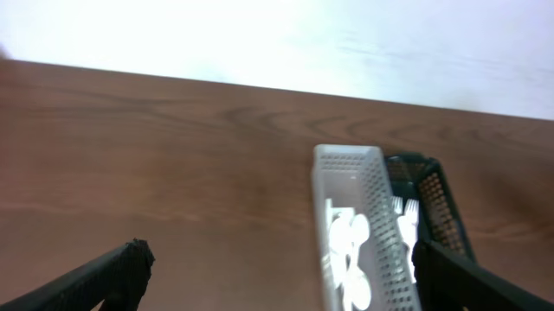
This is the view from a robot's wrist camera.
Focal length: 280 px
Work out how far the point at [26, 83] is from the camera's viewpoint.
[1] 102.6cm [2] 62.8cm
2
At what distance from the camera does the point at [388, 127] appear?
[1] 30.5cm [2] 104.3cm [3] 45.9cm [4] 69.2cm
4
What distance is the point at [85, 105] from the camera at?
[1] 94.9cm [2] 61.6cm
2
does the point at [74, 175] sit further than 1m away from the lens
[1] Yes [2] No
2
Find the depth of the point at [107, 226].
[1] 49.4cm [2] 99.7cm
1
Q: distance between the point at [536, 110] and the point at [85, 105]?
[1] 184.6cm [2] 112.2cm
2
